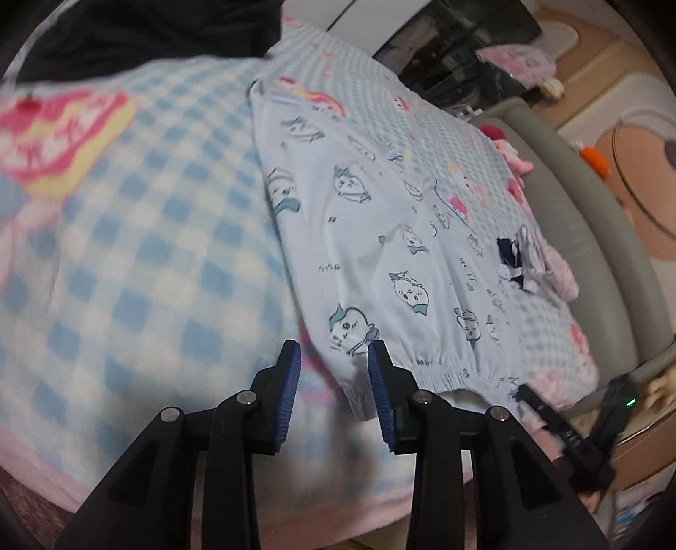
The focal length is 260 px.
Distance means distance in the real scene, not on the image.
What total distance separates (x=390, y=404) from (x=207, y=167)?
157 mm

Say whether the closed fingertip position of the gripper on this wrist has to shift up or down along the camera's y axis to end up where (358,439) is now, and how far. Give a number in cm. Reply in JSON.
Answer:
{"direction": "down", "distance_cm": 5.4}

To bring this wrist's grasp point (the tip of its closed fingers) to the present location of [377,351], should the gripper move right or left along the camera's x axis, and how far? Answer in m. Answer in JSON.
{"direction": "right", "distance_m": 0.019}

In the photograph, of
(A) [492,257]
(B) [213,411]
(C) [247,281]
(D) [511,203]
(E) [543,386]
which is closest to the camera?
(B) [213,411]

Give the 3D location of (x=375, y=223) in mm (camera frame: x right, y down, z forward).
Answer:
(38, -48, 217)

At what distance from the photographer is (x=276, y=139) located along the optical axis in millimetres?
200

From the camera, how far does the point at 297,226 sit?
154 millimetres

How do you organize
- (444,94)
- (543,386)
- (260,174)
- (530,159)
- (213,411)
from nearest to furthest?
(213,411) < (260,174) < (543,386) < (530,159) < (444,94)

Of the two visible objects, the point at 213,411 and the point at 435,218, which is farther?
the point at 435,218

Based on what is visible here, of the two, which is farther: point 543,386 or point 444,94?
point 444,94

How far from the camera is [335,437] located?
0.118 metres

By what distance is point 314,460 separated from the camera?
10.5cm

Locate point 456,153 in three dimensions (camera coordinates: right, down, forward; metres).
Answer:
(0.408, -0.411, 0.703)

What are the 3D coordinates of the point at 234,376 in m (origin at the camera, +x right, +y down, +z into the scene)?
(-0.038, 0.038, 0.094)

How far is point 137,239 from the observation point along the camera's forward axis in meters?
0.092

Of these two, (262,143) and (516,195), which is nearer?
(262,143)

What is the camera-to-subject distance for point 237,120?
0.179 metres

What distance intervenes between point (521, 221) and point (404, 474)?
2.599ft

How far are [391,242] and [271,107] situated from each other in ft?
0.621

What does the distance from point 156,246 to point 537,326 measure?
21.61 inches

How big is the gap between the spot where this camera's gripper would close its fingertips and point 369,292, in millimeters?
49

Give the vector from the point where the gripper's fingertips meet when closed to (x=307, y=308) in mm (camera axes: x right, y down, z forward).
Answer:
(-12, -20, 3)

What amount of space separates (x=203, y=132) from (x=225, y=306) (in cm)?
13.1

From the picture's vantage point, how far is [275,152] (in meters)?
0.191

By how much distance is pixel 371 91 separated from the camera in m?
0.531

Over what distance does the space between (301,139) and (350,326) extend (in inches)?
7.10

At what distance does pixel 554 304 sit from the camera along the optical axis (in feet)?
1.414
